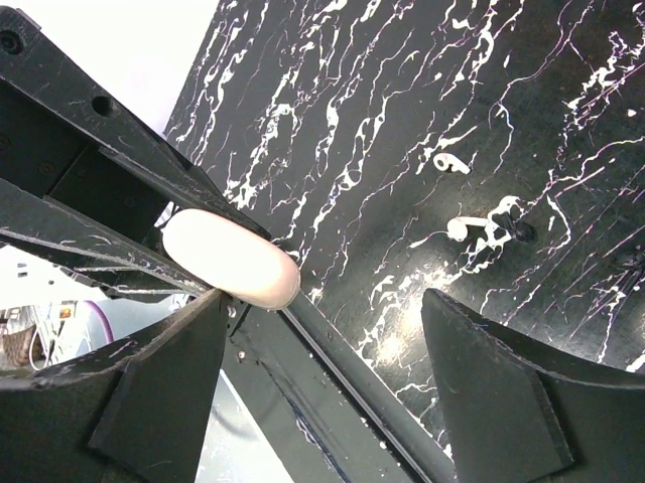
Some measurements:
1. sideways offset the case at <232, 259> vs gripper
0.031 m left.
